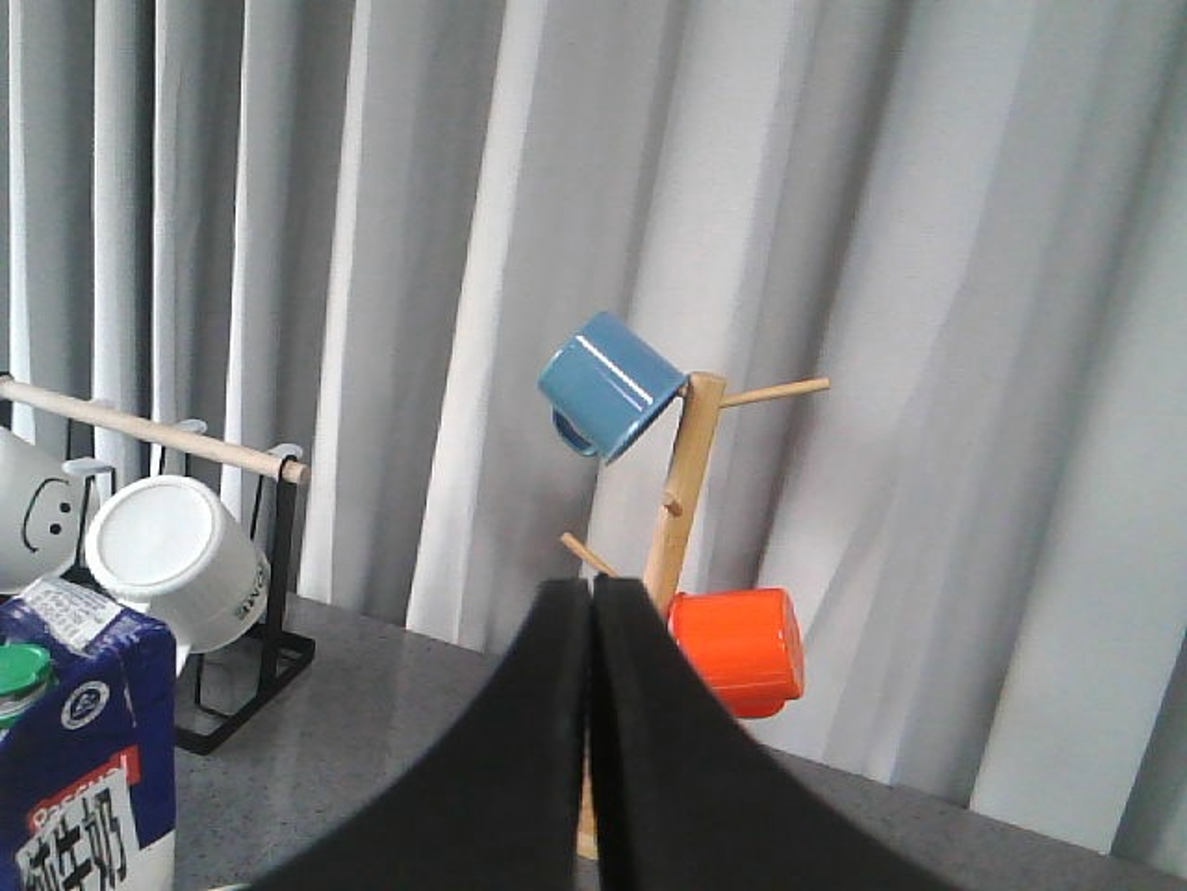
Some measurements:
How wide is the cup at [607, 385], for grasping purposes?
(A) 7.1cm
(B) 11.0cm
A
